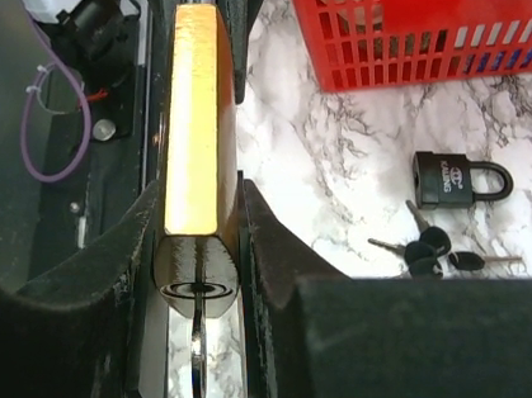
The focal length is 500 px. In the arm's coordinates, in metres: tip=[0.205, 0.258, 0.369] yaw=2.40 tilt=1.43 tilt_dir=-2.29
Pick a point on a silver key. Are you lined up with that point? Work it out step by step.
Silver key: pixel (199, 356)
Where the gripper would land, going straight down: (296, 354)
Gap right in the image ≈ 0.004 m
Gap up in the image ≈ -0.048 m
Image right, in the arm's axes = (cos(yaw), sin(yaw)) = (cos(2.40), sin(2.40)) = (-0.737, 0.675)
Image up, in the arm's axes = (-sin(yaw), cos(yaw)) = (-0.675, -0.737)
Move = gap right × image right + gap up × image up = 0.004 × (-0.737, 0.675) + (-0.048) × (-0.675, -0.737) = (0.029, 0.038) m
Goal = tip + move = (0.205, 0.258) + (0.029, 0.038) = (0.234, 0.296) m
Distance to move = √(0.029² + 0.038²) = 0.048 m
Lined up (within 0.02 m)? 0.048 ≥ 0.02, so no
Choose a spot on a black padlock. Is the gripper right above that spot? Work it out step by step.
Black padlock: pixel (458, 179)
Where the gripper would land, going straight down: (296, 354)
Gap right in the image ≈ 0.168 m
Gap up in the image ≈ 0.143 m
Image right, in the arm's axes = (cos(yaw), sin(yaw)) = (cos(2.40), sin(2.40)) = (-0.737, 0.675)
Image up, in the arm's axes = (-sin(yaw), cos(yaw)) = (-0.675, -0.737)
Move = gap right × image right + gap up × image up = 0.168 × (-0.737, 0.675) + 0.143 × (-0.675, -0.737) = (-0.220, 0.008) m
Goal = tip + move = (0.205, 0.258) + (-0.220, 0.008) = (-0.015, 0.266) m
Distance to move = √((-0.220)² + 0.008²) = 0.220 m
Lined up (within 0.02 m)? 0.220 ≥ 0.02, so no
